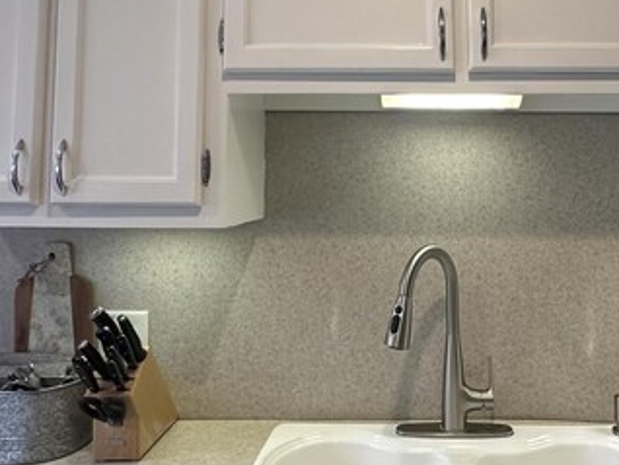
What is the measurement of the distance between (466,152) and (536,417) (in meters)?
0.68

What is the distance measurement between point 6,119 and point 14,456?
673 mm

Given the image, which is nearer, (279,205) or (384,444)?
(384,444)

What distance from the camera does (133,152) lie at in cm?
118

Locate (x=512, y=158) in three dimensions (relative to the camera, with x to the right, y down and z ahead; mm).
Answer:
(518, -187, 1278)

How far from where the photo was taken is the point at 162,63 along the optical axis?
117cm

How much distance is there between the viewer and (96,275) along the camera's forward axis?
4.93ft

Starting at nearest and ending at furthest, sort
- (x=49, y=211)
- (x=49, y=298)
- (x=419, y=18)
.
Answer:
(x=419, y=18)
(x=49, y=211)
(x=49, y=298)

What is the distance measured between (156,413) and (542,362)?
0.91 meters

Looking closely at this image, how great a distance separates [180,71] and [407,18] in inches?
18.4

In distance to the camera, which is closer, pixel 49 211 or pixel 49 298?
pixel 49 211

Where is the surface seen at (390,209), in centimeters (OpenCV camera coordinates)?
(21, -6, 135)

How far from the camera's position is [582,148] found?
124cm

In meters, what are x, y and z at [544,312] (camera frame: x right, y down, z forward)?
(0.59, 0.20, 1.24)

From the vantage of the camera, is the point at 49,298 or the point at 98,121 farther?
the point at 49,298

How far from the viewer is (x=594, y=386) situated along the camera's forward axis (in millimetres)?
1203

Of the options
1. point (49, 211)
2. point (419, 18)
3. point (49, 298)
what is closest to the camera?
point (419, 18)

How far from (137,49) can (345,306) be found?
72 cm

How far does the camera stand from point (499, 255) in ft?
4.19

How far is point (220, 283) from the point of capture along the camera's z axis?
143cm

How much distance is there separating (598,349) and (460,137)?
63 centimetres

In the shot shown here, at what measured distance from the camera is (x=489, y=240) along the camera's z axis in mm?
1285

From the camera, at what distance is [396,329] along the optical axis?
3.60ft
